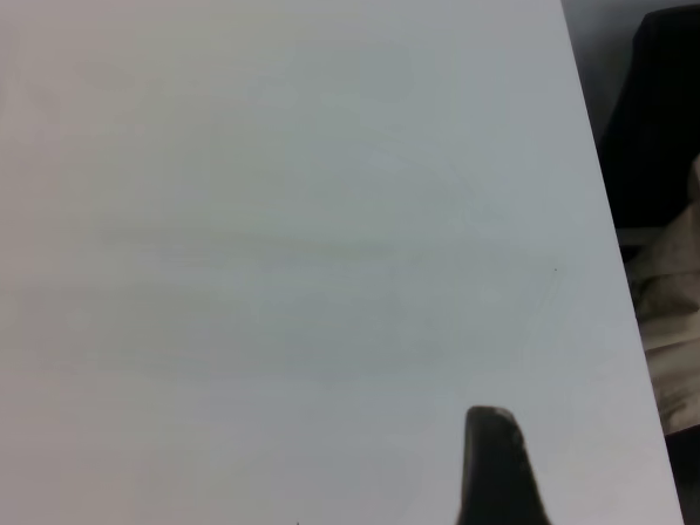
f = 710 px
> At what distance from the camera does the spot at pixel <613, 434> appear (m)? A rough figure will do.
0.46 m
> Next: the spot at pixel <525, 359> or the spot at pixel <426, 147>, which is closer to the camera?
the spot at pixel <525, 359>
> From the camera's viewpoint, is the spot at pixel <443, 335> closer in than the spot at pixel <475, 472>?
no
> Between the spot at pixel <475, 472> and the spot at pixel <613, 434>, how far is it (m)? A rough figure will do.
0.40 m
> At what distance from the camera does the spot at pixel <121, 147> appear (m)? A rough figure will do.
0.53 m
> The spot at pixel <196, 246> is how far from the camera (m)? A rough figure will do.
0.49 m
